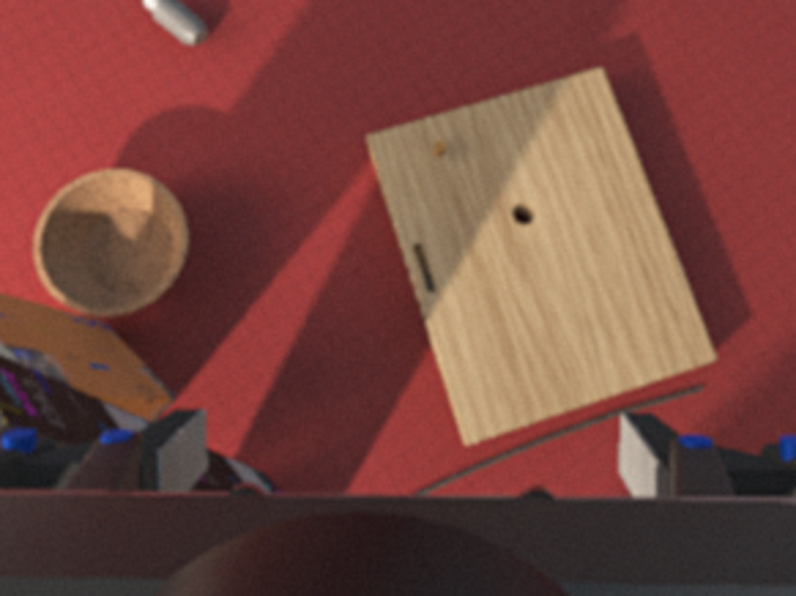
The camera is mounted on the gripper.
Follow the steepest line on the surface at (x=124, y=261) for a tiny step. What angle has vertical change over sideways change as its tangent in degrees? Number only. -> 0
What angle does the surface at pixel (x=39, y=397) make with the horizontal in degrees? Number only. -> 90
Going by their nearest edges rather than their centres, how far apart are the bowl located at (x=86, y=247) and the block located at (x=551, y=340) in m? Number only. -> 0.128
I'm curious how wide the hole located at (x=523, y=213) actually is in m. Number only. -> 0.016
